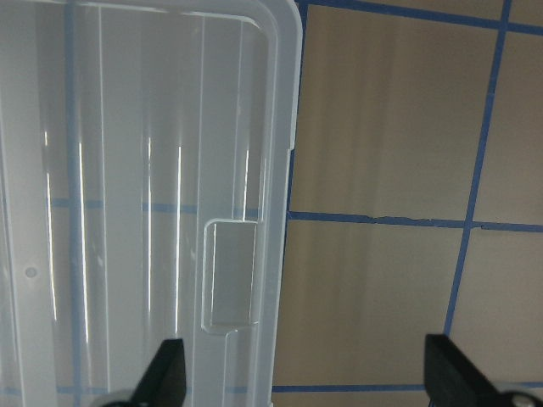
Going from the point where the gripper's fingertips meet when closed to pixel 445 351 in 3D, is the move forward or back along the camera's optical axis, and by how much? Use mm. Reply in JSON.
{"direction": "back", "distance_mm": 31}

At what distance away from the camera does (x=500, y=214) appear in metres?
0.508

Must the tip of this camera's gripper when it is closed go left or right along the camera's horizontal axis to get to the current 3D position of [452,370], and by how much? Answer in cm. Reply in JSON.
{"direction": "right", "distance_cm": 4.4}

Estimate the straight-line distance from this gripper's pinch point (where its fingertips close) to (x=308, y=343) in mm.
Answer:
381

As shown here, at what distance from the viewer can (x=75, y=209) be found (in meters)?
0.440

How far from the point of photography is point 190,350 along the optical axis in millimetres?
499

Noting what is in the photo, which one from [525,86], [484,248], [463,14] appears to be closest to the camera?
[463,14]

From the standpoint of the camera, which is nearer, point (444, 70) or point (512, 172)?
point (444, 70)

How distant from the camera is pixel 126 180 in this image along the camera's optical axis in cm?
44.0

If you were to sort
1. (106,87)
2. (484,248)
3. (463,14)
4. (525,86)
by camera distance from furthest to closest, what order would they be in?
(484,248)
(525,86)
(463,14)
(106,87)

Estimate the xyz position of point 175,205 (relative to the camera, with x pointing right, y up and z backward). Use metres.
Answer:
(-0.113, -0.002, -0.453)

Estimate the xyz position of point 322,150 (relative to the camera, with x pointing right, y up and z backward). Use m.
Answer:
(0.058, 0.062, -0.460)

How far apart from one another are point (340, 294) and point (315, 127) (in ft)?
0.705

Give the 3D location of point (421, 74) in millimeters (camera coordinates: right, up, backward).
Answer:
(170, 149, -453)

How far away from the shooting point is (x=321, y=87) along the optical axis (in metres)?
0.443

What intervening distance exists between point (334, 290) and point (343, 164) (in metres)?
0.162

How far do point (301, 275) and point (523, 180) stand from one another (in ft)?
1.008

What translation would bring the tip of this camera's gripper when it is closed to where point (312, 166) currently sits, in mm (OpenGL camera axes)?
(34, 101, -303)

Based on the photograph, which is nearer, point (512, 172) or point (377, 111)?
point (377, 111)

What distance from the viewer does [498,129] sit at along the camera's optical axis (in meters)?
0.480

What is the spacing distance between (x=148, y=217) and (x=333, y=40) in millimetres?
286

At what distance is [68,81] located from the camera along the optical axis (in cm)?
40.8

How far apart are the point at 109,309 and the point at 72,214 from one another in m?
0.121

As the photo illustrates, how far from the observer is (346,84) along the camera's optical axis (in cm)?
44.5

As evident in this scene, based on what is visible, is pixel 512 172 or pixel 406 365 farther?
pixel 406 365

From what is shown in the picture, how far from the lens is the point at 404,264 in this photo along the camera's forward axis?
50.8cm

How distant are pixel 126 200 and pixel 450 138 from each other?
38.7 cm
